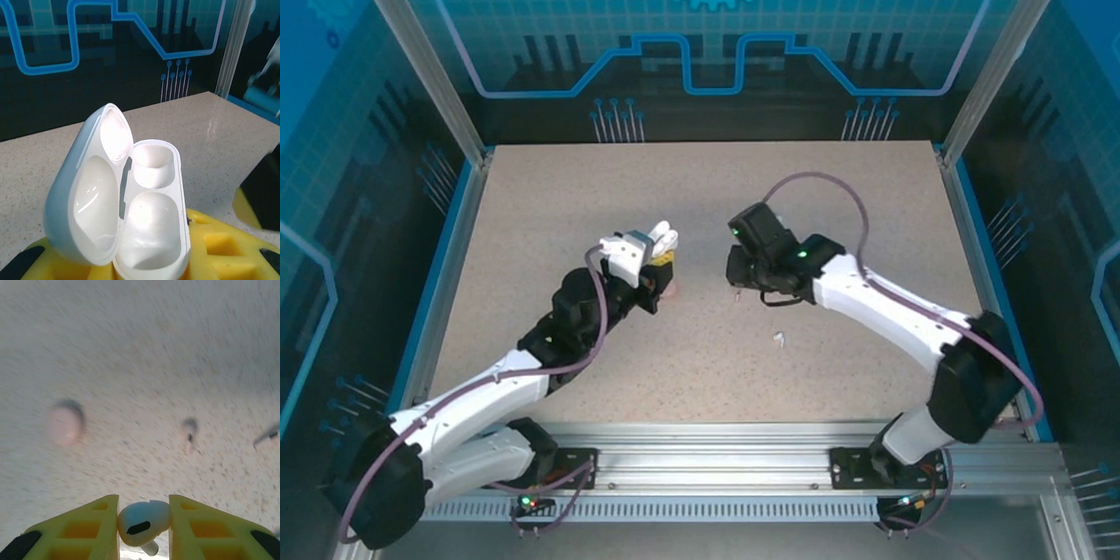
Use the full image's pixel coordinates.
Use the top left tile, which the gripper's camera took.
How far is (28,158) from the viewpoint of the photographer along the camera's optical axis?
1.600 ft

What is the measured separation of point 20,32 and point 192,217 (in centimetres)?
51.4

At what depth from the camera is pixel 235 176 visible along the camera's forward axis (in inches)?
18.49

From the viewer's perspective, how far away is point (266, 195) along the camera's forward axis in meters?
0.160

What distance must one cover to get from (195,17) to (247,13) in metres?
0.191

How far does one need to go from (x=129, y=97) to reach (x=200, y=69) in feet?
0.936

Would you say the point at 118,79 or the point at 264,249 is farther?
the point at 118,79

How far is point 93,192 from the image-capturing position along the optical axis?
65 millimetres

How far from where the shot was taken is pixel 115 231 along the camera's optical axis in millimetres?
64

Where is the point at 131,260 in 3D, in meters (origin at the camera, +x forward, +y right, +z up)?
(0.062, -0.002, -0.033)

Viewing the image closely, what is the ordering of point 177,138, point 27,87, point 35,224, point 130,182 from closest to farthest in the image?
point 130,182
point 35,224
point 27,87
point 177,138

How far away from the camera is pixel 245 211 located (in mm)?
177

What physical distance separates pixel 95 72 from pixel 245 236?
56.9 cm

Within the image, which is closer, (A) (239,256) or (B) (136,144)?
(A) (239,256)

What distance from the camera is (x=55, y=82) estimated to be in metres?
0.536

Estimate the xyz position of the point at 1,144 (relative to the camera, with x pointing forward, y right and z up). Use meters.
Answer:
(0.521, -0.314, -0.010)

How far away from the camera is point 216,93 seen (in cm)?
86.7

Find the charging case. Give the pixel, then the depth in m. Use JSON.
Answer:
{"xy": [150, 233], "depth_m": 0.067}
